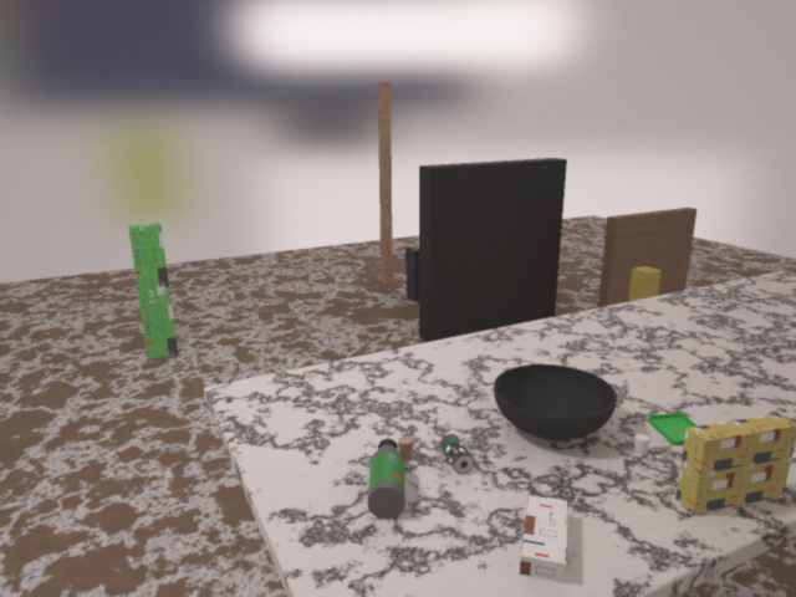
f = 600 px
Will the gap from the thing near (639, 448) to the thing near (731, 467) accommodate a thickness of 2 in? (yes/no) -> yes
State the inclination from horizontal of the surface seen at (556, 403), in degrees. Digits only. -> 33
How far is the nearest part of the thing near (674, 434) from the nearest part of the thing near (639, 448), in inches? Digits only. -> 2
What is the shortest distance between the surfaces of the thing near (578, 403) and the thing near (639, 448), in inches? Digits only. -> 2
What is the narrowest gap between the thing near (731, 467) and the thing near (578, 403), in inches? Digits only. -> 5
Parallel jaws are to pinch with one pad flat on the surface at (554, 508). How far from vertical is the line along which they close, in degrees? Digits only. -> 0
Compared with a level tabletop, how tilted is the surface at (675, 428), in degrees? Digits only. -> 1
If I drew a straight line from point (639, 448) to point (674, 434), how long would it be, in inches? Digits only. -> 4
